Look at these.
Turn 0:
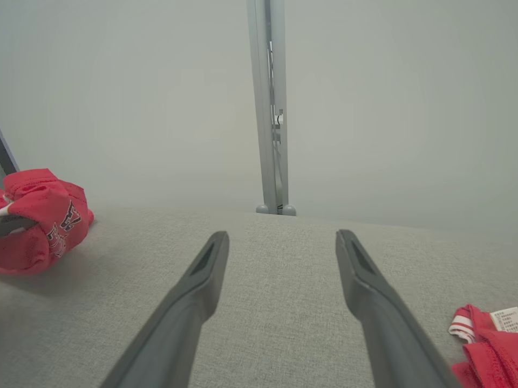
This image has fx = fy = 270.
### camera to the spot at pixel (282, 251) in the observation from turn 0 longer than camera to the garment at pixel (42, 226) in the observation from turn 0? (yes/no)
Yes.

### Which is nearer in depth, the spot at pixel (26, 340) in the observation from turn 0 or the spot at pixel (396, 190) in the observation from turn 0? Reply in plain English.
I'd say the spot at pixel (26, 340) in the observation from turn 0.

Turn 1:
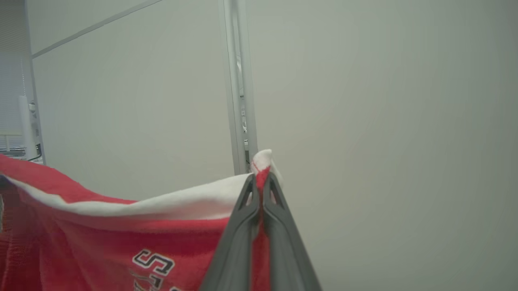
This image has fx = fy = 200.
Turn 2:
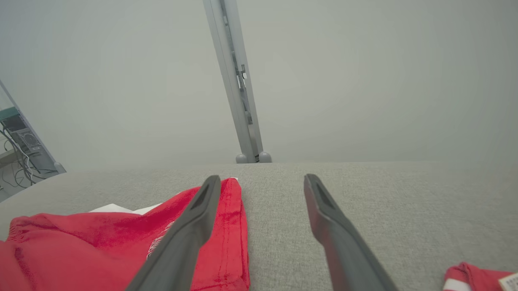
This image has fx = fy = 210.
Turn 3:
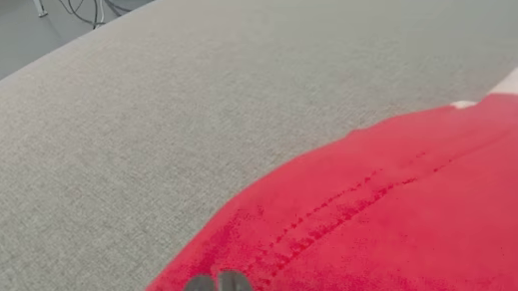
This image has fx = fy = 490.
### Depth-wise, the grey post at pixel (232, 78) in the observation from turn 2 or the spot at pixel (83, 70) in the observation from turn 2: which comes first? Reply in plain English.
The grey post at pixel (232, 78) in the observation from turn 2 is in front.

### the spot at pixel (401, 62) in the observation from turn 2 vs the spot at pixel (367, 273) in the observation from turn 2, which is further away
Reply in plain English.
I think the spot at pixel (401, 62) in the observation from turn 2.

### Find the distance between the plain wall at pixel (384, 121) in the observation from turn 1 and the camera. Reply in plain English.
43.6 cm, roughly.

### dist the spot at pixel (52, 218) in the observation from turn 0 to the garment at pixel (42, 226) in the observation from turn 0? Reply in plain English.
I'd say 1.1 cm.

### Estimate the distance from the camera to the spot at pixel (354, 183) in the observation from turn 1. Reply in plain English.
48.3 cm or so.

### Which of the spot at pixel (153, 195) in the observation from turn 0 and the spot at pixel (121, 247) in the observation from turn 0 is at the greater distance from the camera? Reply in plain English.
The spot at pixel (153, 195) in the observation from turn 0 is deeper.

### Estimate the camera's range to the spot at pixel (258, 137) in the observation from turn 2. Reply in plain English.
It's 65.8 cm away.

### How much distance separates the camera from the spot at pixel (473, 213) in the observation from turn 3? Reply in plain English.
About 15.7 cm from the camera.

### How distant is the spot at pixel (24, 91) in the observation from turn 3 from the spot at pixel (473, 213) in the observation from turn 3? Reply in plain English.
~35.0 cm

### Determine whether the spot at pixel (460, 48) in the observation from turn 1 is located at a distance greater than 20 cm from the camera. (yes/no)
Yes.

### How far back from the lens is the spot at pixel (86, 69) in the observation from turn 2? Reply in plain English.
That's 68.5 cm.

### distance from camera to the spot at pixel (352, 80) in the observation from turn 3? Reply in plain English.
The depth is 28.0 cm.

